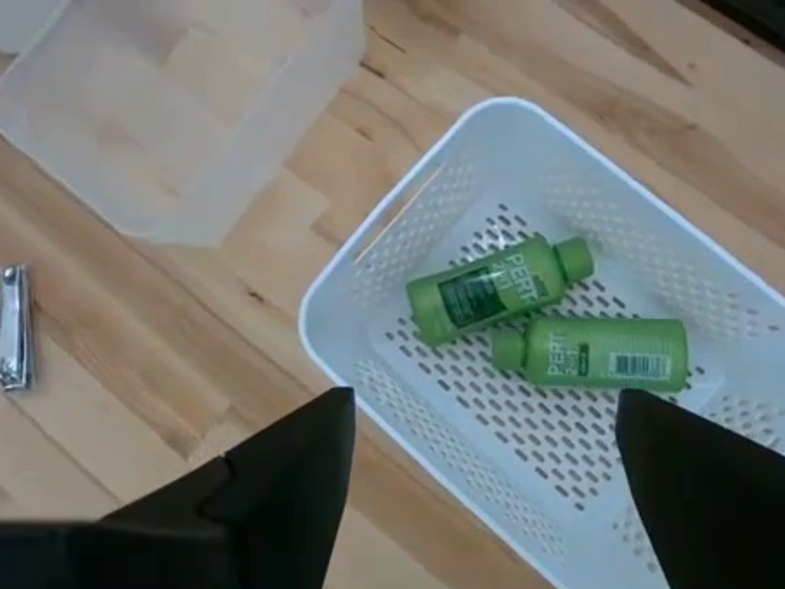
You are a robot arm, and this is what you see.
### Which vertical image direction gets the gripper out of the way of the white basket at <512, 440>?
Up.

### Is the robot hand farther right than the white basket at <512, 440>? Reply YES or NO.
NO.

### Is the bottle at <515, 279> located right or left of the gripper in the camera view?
Right.

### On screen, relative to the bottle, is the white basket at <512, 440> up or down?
Down.

